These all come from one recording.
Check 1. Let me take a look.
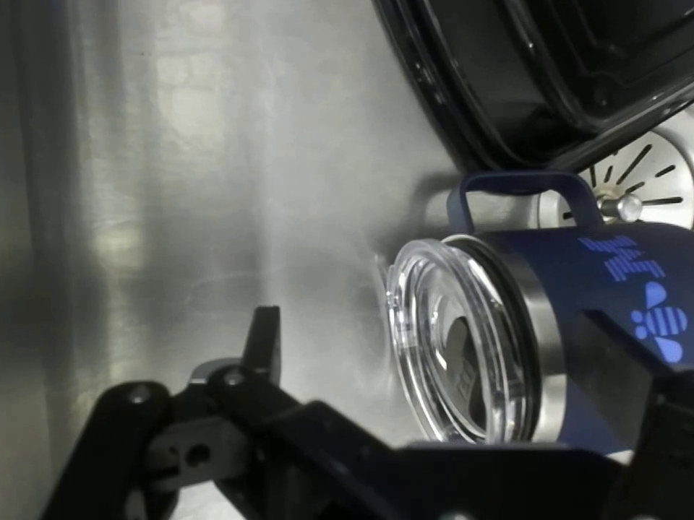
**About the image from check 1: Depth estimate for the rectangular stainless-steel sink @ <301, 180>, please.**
roughly 223 mm

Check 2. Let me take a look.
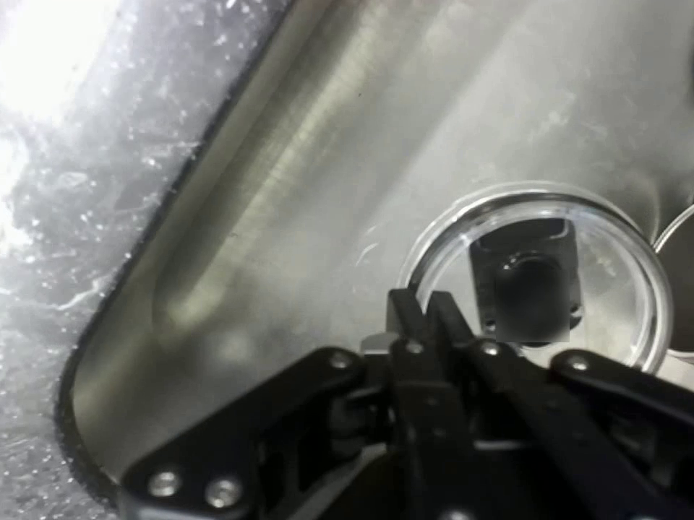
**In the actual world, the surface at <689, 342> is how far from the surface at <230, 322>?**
roughly 248 mm

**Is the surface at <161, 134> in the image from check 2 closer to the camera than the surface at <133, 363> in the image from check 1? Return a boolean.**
true

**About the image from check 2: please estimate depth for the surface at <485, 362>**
roughly 123 mm

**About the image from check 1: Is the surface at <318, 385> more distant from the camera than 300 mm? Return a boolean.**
false

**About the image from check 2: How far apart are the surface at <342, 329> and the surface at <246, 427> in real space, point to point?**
roughly 219 mm

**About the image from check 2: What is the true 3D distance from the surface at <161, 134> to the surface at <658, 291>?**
roughly 169 mm

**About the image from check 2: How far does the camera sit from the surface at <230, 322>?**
roughly 307 mm

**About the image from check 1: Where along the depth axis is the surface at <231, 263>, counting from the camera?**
roughly 219 mm

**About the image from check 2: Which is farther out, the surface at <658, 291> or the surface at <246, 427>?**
the surface at <658, 291>

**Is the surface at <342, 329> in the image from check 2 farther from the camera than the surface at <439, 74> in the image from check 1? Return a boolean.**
true

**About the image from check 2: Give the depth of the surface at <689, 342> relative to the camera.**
roughly 284 mm

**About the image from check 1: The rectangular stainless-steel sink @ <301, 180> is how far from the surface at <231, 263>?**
roughly 46 mm

